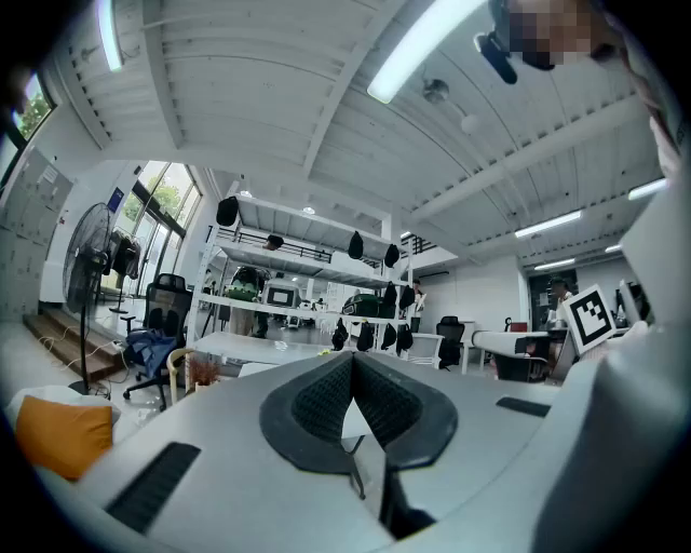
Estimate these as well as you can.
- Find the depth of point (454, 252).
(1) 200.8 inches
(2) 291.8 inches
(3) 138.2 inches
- 3
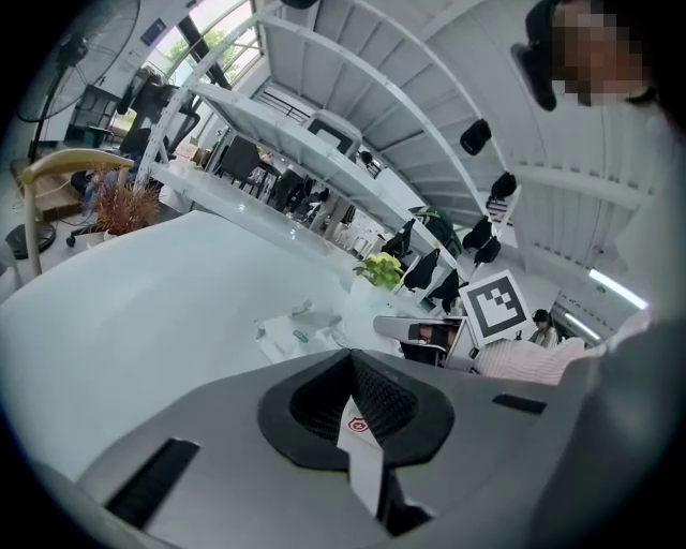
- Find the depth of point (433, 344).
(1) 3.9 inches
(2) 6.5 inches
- 2
